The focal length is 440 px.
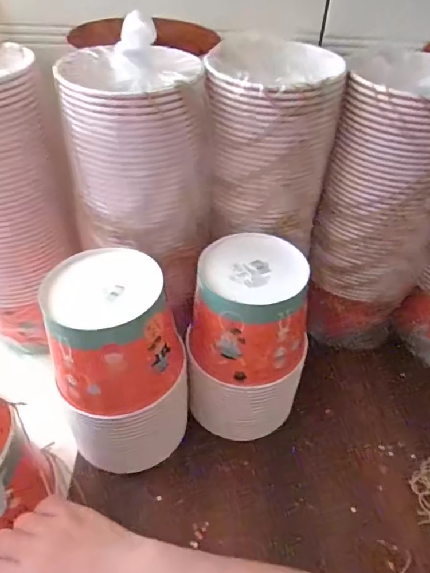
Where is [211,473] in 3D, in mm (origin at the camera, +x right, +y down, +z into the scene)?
(-4, 257, 609)

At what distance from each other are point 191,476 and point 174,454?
46 millimetres

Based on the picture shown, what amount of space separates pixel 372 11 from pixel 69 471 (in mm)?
1011

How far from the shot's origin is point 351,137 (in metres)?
0.53

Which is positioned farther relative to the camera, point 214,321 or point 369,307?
point 369,307

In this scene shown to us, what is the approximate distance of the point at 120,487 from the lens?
0.59 meters

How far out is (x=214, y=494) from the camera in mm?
591

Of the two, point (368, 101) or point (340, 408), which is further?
point (340, 408)

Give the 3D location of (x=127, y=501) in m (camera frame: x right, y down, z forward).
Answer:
(-0.114, 0.280, 0.575)

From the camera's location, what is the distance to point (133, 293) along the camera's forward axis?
0.48m

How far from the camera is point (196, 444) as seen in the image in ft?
2.10

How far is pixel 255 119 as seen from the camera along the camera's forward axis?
0.49 m

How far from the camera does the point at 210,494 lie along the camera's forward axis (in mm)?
590

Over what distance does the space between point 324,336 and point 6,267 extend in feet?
1.60

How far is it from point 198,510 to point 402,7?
98.3 centimetres

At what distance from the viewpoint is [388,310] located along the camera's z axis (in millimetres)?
713

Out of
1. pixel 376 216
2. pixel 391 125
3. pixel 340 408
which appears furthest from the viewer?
pixel 340 408

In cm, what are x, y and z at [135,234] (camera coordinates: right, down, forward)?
(-9.5, -6.2, 52.8)

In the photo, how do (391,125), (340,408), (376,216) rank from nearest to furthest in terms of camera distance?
1. (391,125)
2. (376,216)
3. (340,408)

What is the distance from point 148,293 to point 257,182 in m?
0.19

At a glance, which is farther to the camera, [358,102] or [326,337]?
[326,337]

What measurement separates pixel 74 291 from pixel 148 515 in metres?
0.30

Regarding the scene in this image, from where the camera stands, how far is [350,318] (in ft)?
2.35
